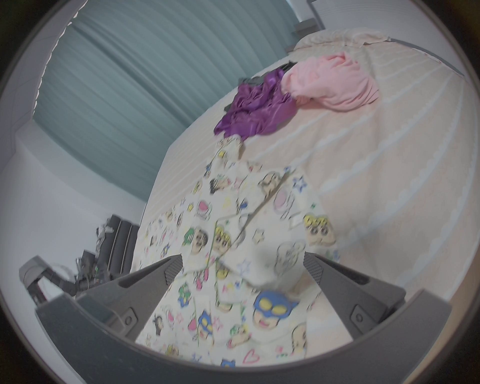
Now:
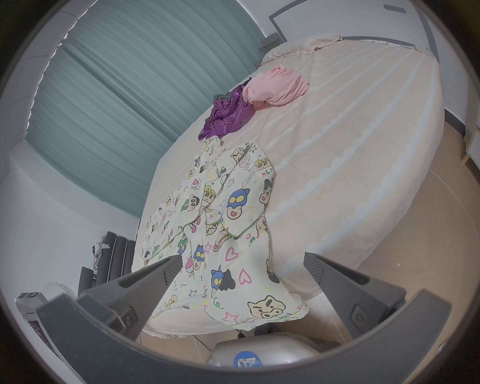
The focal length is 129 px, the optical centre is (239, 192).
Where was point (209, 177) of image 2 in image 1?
[223, 207]
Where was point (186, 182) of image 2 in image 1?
[192, 197]
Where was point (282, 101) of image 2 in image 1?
[345, 106]
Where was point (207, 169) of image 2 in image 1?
[221, 190]
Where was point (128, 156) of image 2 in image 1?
[137, 138]
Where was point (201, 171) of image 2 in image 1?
[212, 190]
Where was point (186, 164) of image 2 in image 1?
[195, 165]
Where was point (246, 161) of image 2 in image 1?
[288, 205]
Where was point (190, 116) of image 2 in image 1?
[207, 100]
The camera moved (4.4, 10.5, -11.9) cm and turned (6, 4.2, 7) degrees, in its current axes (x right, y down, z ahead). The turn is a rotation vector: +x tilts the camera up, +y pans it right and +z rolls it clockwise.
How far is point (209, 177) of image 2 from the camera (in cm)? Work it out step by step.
Match in image 1: (223, 207)
Lens distortion: small
Without the rotation = (223, 207) rotated by (-6, -4.2, -7) degrees = (216, 224)
Parallax in y = 224 - 177 = 47 px
Pixels from centre = 224 - 192 = 32 px
Depth = (focal length * move down - pixels from centre * move ahead) / parallax = (129 * 10.5 - 32 * (-11.9)) / 47 = (1354.5 - (-380.8)) / 47 = 1735.3 / 47 = 36.9 cm
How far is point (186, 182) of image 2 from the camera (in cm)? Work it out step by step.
Match in image 1: (192, 197)
Lens distortion: small
Without the rotation = (192, 197) rotated by (-6, -4.2, -7) degrees = (182, 218)
Parallax in y = 218 - 182 = 36 px
Pixels from centre = 218 - 192 = 26 px
Depth = (focal length * move down - pixels from centre * move ahead) / parallax = (129 * 10.5 - 26 * (-11.9)) / 36 = (1354.5 - (-309.4)) / 36 = 1663.9 / 36 = 46.2 cm
